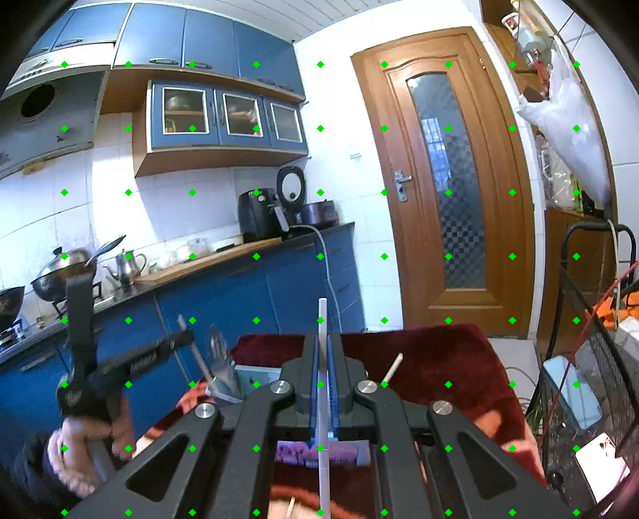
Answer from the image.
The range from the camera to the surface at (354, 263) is 1634 millimetres.
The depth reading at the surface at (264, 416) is 64 millimetres.
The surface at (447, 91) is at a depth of 934 millimetres.
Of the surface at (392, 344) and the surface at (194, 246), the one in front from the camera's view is the surface at (392, 344).
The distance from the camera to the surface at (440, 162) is 1125 millimetres.
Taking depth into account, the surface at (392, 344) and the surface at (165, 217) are 1237 millimetres apart.
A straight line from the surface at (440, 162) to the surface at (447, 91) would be 451 millimetres long.
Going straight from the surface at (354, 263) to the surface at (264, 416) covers 1595 millimetres.
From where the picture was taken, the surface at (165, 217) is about 1092 millimetres away.
